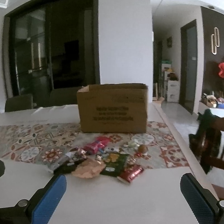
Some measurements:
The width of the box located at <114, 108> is 22.7 cm.
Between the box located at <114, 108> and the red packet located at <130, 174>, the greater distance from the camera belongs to the box.
